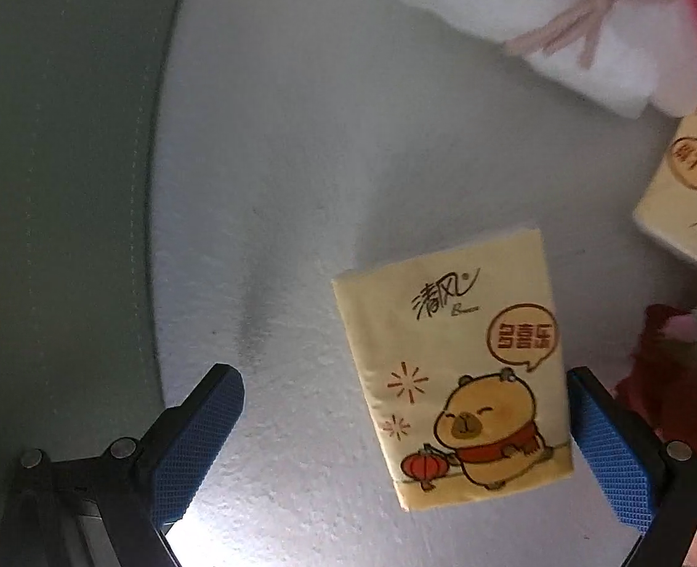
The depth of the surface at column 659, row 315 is 88 mm.
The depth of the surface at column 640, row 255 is 92 mm.
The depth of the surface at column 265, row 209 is 107 mm.
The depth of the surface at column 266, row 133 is 103 mm.
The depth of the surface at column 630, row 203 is 90 mm.
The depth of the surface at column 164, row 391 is 121 mm.
